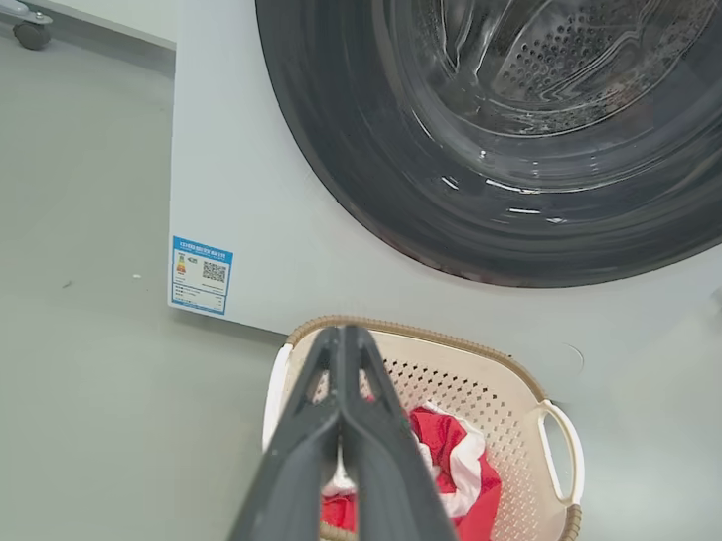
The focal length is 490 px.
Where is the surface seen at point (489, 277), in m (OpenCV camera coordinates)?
(0.132, 0.008, 0.509)

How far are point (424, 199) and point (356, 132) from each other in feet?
0.29

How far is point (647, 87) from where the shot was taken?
18.43 inches

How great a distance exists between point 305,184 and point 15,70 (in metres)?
0.93

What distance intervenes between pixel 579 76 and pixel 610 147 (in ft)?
0.24

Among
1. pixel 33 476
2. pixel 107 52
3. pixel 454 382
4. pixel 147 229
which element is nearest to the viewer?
pixel 33 476

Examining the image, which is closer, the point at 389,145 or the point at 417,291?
the point at 389,145

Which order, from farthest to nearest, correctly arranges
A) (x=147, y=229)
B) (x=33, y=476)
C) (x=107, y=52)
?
(x=107, y=52) → (x=147, y=229) → (x=33, y=476)

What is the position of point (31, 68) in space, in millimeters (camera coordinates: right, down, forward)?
(-723, -445, 1059)

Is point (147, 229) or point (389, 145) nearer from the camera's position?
point (389, 145)

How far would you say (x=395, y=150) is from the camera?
45.7 centimetres

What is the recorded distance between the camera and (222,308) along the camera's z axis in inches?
24.63

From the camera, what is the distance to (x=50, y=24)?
1167 millimetres

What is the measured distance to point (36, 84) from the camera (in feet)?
3.33

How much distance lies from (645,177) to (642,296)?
14.8 cm

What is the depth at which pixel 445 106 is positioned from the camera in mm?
471

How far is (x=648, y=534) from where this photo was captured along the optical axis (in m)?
0.62

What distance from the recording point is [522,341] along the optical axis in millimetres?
614

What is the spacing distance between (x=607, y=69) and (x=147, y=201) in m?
0.70

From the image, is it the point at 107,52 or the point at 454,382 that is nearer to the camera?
the point at 454,382

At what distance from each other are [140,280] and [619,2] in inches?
25.26

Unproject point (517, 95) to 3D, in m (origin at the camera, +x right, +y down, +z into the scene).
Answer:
(0.149, -0.165, 0.487)

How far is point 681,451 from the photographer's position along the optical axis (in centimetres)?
75.9
